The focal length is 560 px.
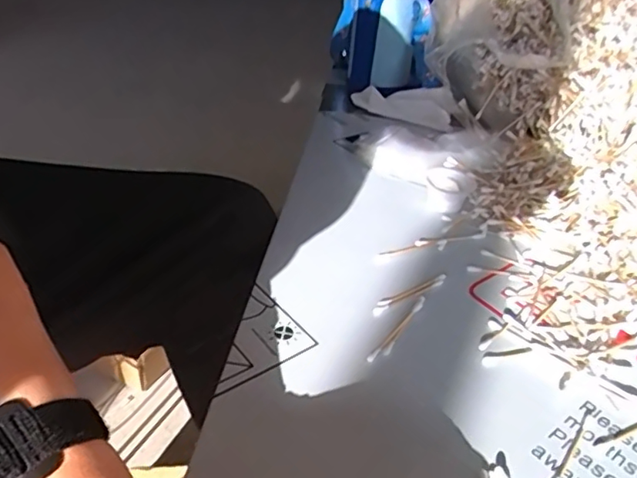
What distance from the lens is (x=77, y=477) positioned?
23.2 cm

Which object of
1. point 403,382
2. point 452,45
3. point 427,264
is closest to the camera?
point 403,382

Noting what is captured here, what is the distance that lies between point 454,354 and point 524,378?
50mm

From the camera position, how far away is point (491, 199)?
0.55m

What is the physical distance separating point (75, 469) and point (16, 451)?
0.02 metres

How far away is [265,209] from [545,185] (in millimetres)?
284

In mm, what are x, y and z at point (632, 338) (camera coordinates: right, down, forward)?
(241, 76, 415)

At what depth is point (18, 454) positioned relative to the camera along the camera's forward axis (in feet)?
0.75

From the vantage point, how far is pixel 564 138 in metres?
0.65

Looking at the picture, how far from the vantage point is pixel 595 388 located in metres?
0.38

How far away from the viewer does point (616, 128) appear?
0.62m

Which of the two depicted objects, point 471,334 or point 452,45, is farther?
point 452,45

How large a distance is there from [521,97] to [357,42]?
251mm

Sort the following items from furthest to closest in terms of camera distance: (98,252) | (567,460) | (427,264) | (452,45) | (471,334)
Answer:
(452,45) → (98,252) → (427,264) → (471,334) → (567,460)

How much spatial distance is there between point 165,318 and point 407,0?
53.1 cm

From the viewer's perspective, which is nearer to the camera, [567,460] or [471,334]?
[567,460]

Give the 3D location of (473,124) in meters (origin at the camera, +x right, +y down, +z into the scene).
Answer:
(0.194, -0.144, 0.691)

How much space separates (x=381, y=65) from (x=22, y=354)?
25.81 inches

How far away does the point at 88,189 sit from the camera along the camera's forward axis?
1.920 ft

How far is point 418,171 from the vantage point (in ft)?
2.00

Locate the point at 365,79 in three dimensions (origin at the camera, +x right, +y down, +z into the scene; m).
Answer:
(0.068, -0.229, 0.802)

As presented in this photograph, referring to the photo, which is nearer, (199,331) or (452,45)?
(199,331)

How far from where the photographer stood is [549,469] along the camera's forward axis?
32.8 cm
